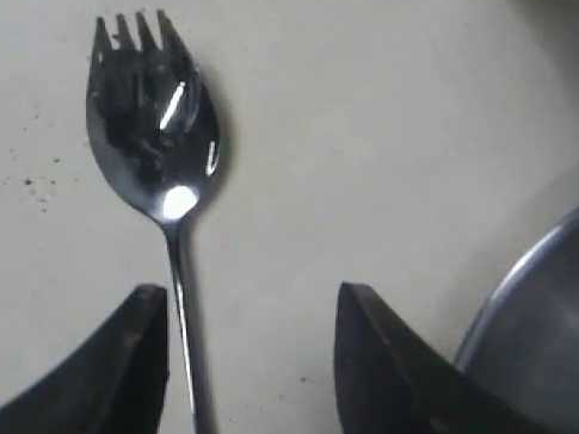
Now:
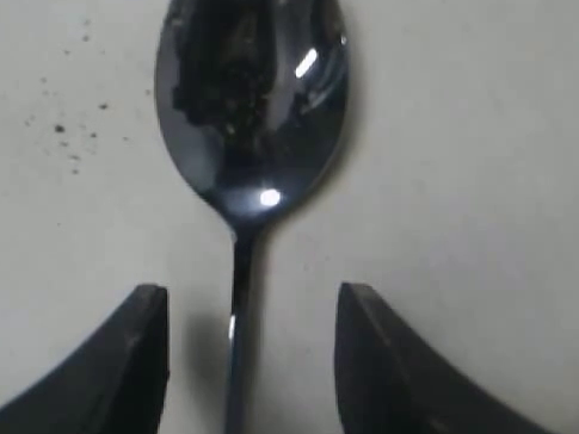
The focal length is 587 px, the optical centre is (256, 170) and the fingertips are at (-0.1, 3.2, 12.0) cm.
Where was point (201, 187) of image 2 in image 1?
[135, 203]
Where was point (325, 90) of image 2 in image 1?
[199, 119]
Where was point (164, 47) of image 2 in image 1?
[89, 112]
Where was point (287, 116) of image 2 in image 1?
[182, 141]
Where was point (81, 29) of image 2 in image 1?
[32, 111]
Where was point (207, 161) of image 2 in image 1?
[136, 184]
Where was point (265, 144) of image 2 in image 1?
[171, 163]
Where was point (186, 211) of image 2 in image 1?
[128, 223]
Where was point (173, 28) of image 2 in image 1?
[93, 98]
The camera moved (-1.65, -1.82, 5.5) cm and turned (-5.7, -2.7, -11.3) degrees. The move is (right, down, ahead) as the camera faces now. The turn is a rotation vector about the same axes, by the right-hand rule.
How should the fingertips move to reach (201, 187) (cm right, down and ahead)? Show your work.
In image 1: (135, 203)
Lens distortion: small
Corrected for the turn = (135, 203) rotated by (5.7, 2.7, 11.3) degrees = (165, 123)
Parallax in y = 123 − 187 = -64 px
Pixels from centre = 123 − 170 = -47 px
Depth = (focal length × move down − pixels from centre × move ahead) / parallax = (587 × (-1.82) − (-47) × 5.5) / (-64) = (-1068.34 − (-258.5)) / (-64) = -809.84 / (-64) = 12.7 cm
Right of the camera = (x − centre x) × depth / focal length = (201 − 256) × 12.7 / 587 = -1.2 cm
Down from the camera = (y − centre y) × depth / focal length = (187 − 170) × 12.7 / 587 = 0.4 cm
Offset = (right, down, depth) − fingertips = (-1.2, 0.4, 12.7) − (-0.1, 3.2, 12.0) = (-1.1, -2.8, 0.7) cm
If I closed now, would that point be between the fingertips? no
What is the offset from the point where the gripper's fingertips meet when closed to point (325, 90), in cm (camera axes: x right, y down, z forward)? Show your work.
In image 1: (199, 119)
Lens distortion: small
Corrected for the turn = (199, 119) rotated by (5.7, 2.7, 11.3) degrees = (243, 52)
Parallax in x = 243 − 325 = -82 px
Pixels from centre = 243 − 256 = -13 px
Depth = (focal length × move right − pixels from centre × move ahead) / parallax = (587 × (-1.65) − (-13) × 5.5) / (-82) = (-968.55 − (-71.5)) / (-82) = -897.05 / (-82) = 10.9 cm
Right of the camera = (x − centre x) × depth / focal length = (325 − 256) × 10.9 / 587 = 1.3 cm
Down from the camera = (y − centre y) × depth / focal length = (90 − 170) × 10.9 / 587 = -1.5 cm
Offset = (right, down, depth) − fingertips = (1.3, -1.5, 10.9) − (-0.1, 3.2, 12.0) = (1.4, -4.7, -1.1) cm
If I closed now, would that point be between the fingertips? no
